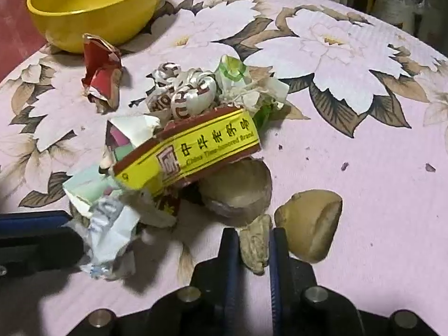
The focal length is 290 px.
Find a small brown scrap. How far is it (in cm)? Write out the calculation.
Location: (255, 246)
Opposite edges: (251, 272), (255, 219)
Span in the image = √((255 - 251)² + (272 - 219)²) = 53 px
Physical span ≈ 2.3 cm
Distance from the camera = focal length · physical span / span in the image = 290 · 2.3 / 53 = 12.6 cm
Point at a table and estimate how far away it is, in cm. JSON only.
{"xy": [398, 197], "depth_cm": 12.8}
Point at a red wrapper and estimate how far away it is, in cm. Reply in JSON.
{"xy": [101, 75], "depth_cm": 18.3}
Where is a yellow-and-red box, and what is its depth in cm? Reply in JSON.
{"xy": [191, 155], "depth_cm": 10.5}
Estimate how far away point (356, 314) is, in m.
0.07
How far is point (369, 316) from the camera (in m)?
0.07
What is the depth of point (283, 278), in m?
0.09
